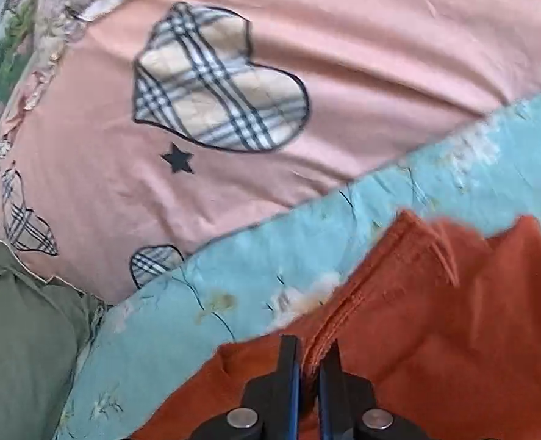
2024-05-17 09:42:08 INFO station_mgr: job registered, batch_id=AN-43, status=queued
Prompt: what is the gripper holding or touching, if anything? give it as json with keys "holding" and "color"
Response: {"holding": "a fold of cloth", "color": "rusty orange"}

Prompt: What is the direct line distance between pixel (x=290, y=274) and the orange garment at (x=462, y=365)? (in cm)
Response: 22.8

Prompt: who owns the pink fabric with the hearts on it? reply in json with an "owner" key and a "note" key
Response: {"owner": null, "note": "can't tell who owns it from a photo"}

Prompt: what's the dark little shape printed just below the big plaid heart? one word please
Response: star

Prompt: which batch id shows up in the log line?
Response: the batch id is AN-43.

Prompt: Which sits in front relative to the camera, the orange garment at (x=462, y=365) or pixel (x=183, y=214)?
Response: orange garment at (x=462, y=365)

